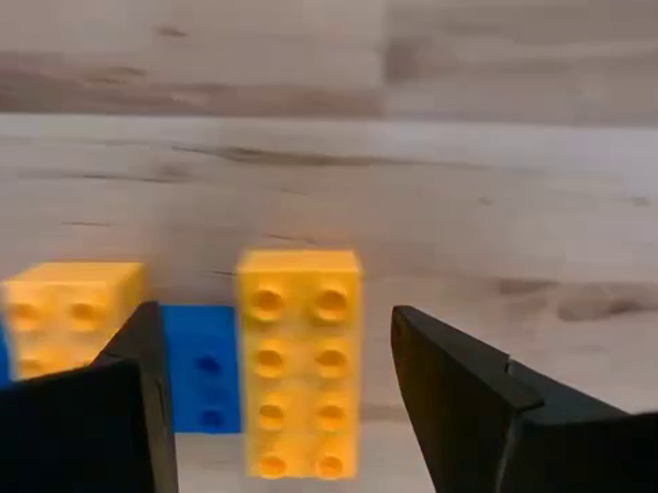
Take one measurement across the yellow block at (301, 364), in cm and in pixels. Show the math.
Physical span: about 3.1 cm
Edge pixels: (240, 364), (359, 364)
Span in the image = 359 - 240 = 119 px
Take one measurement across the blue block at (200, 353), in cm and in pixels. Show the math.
Physical span: about 3.6 cm
Edge pixels: (198, 305), (204, 431)
Span in the image = sqrt((204 - 198)^2 + (431 - 305)^2) = 126 px
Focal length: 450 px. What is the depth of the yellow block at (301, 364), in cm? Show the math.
Distance from the camera = focal length * physical span / span in the image = 450 * 3.1 / 119 = 11.7 cm
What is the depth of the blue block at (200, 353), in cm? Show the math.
Distance from the camera = focal length * physical span / span in the image = 450 * 3.6 / 126 = 12.9 cm
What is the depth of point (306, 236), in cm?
13.2
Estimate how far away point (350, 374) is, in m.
0.115
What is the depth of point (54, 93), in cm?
12.4
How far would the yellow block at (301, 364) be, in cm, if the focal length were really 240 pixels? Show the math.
Distance from the camera = focal length * physical span / span in the image = 240 * 3.1 / 119 = 6.3 cm
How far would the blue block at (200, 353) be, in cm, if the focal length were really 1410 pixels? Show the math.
Distance from the camera = focal length * physical span / span in the image = 1410 * 3.6 / 126 = 40.3 cm
